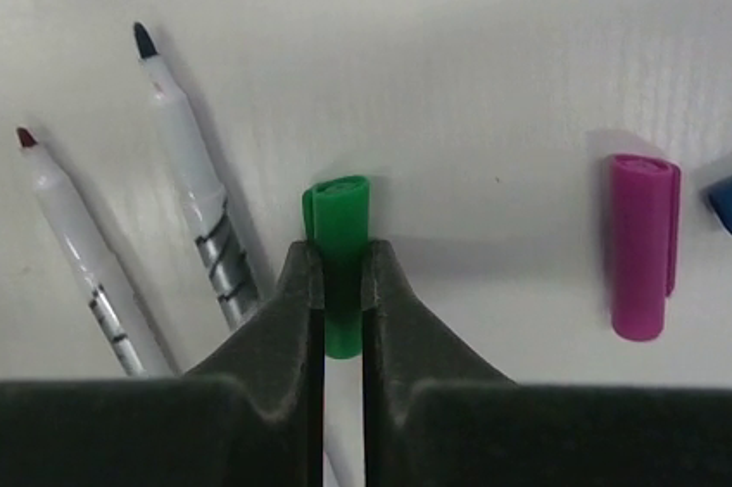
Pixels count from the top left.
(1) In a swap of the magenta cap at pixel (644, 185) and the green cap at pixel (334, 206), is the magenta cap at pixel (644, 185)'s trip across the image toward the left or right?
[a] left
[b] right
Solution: a
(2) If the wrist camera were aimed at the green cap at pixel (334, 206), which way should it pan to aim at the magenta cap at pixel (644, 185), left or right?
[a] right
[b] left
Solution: a
